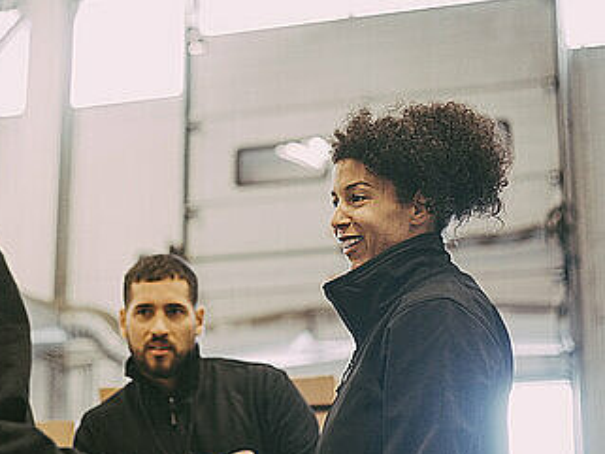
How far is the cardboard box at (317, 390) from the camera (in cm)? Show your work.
Opposite edges: (294, 383), (336, 383)
Actual size: about 11.6 cm
Apparent size = 336 - 294 = 42 px
Focal length: about 1400 px
Distance = focal length * actual size / apparent size = 1400 * 11.6 / 42 = 386.7 cm
